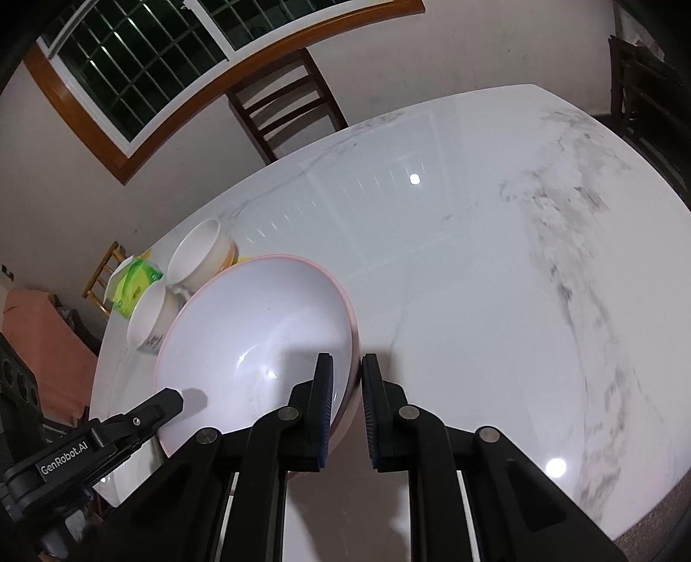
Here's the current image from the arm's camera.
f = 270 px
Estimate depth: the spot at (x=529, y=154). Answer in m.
The spot at (x=529, y=154) sits about 0.260 meters away.
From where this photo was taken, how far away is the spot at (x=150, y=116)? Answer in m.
Maybe 0.829 meters.
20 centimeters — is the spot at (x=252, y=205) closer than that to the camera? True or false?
false
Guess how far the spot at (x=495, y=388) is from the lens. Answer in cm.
About 16.6 centimeters.
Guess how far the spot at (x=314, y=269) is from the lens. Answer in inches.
Maybe 6.3 inches.
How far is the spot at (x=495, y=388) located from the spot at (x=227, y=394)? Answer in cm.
About 20.6 centimeters.
